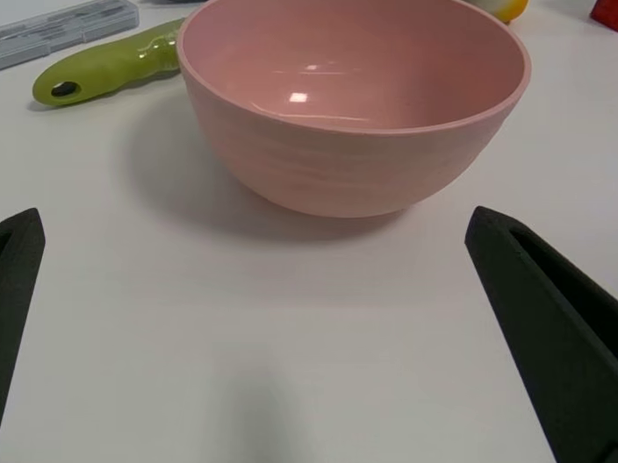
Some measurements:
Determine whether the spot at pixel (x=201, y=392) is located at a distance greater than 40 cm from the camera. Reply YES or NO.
NO

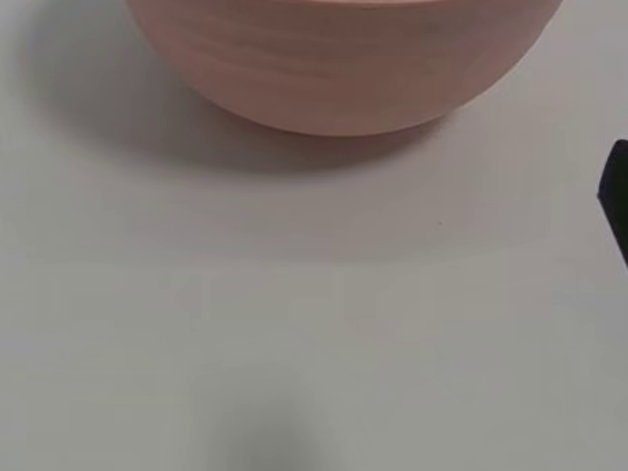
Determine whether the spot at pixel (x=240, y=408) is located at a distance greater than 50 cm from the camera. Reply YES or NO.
NO

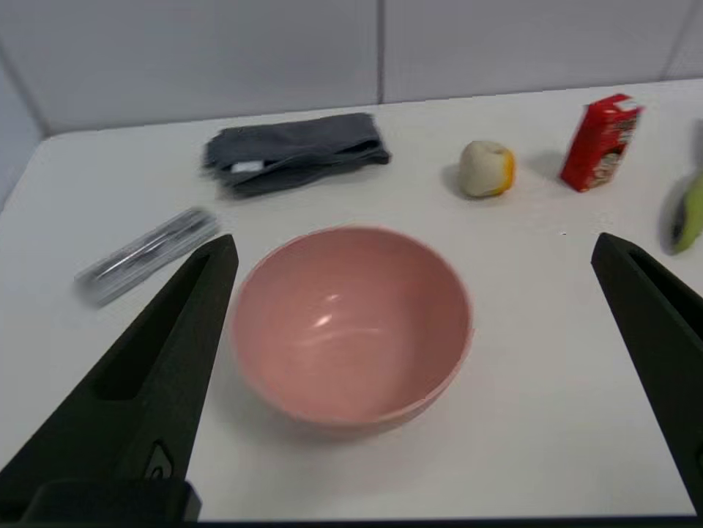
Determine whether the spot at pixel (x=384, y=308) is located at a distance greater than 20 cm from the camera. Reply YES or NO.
YES

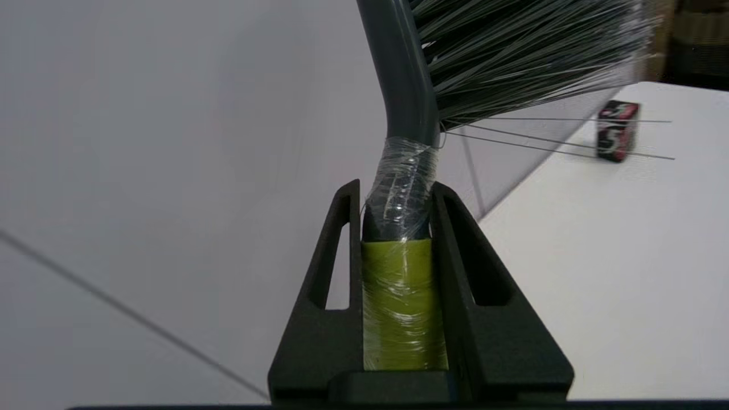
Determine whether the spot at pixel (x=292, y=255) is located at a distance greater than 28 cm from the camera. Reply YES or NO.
YES

